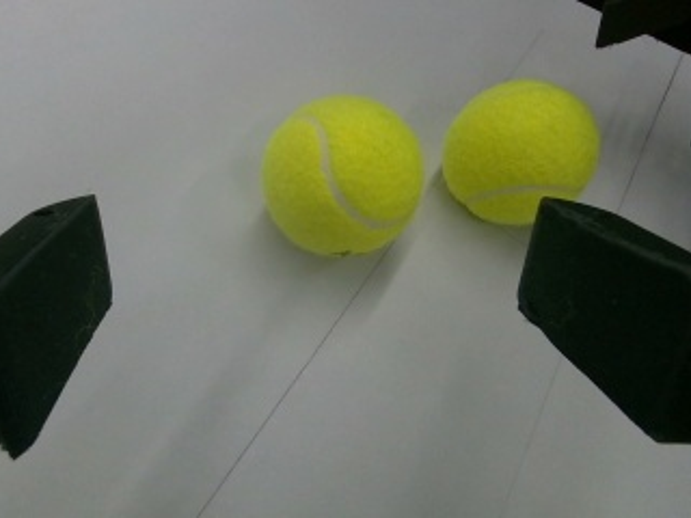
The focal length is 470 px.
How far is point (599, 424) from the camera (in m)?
0.200
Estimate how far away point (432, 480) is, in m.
0.178
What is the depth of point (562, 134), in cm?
19.3
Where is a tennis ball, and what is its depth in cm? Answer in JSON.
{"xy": [344, 178], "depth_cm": 16.9}
